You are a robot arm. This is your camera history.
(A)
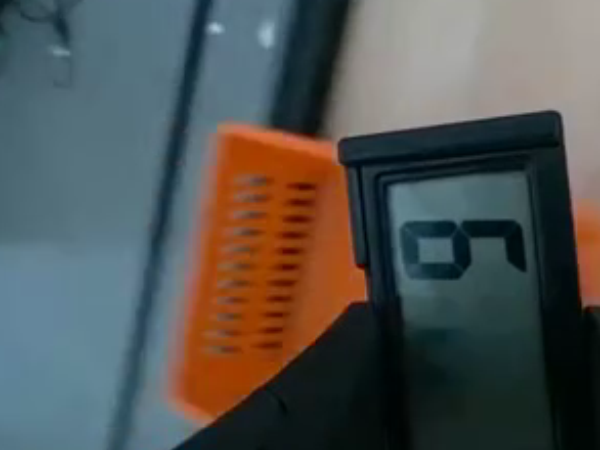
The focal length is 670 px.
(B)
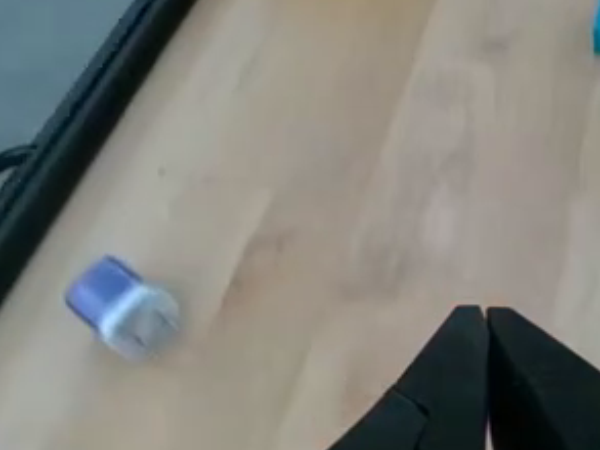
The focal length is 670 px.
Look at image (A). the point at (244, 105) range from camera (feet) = 4.9
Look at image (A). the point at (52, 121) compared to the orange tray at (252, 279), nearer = orange tray at (252, 279)
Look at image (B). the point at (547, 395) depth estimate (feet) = 0.2
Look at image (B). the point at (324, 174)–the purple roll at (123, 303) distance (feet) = 0.3
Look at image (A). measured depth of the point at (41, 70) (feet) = 6.7
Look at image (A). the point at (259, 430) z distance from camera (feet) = 0.2
